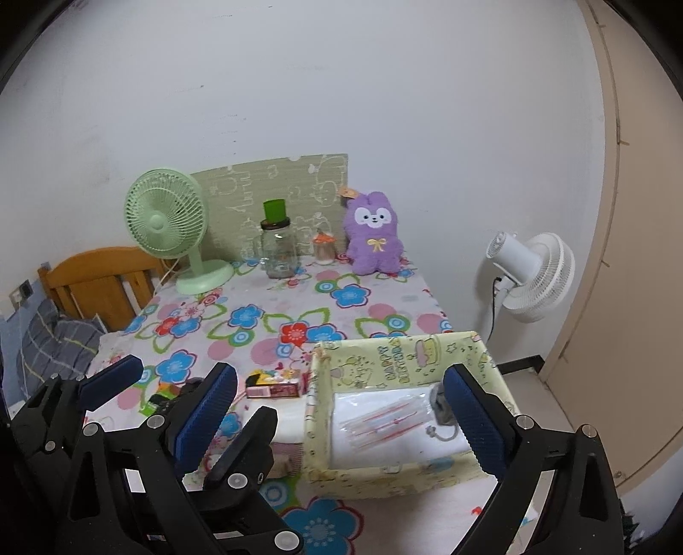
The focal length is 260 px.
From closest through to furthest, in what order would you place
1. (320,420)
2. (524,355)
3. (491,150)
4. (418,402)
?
(320,420)
(418,402)
(491,150)
(524,355)

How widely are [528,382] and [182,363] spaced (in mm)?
1529

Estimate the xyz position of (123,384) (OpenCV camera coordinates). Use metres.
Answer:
(-0.138, 0.059, 0.118)

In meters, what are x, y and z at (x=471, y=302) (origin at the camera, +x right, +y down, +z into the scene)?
(0.482, 0.034, 0.878)

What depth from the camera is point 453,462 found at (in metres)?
0.158

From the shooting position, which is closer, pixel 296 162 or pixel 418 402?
pixel 418 402

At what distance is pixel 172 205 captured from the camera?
0.437 m

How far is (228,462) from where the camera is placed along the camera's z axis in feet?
0.233

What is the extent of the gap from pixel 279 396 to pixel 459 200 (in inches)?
27.72

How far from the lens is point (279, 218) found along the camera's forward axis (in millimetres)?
569

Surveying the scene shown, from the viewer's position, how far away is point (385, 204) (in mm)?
645

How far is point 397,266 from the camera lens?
0.623m

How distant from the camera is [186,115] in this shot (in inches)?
20.14

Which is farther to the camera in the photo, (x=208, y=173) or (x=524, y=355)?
(x=524, y=355)

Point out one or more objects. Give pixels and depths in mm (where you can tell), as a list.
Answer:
- yellow box [397,354]: 291 mm
- white plastic packet [384,427]: 278 mm
- small grey soft toy [440,406]

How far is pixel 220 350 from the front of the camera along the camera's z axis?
41.8 cm

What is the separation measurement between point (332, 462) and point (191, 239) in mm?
514

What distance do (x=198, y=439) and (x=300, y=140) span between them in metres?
0.686
